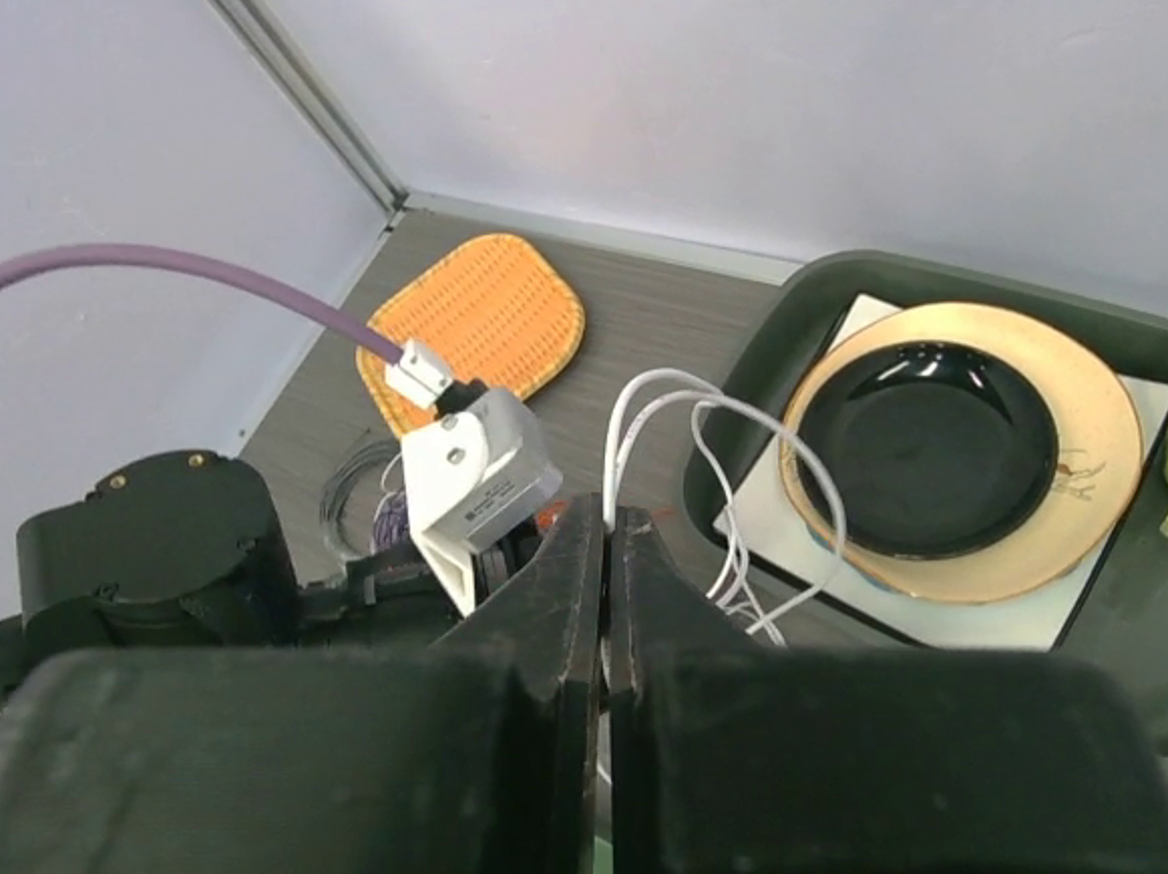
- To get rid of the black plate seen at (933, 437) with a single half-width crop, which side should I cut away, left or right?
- Right
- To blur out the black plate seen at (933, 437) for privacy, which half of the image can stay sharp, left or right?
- Left
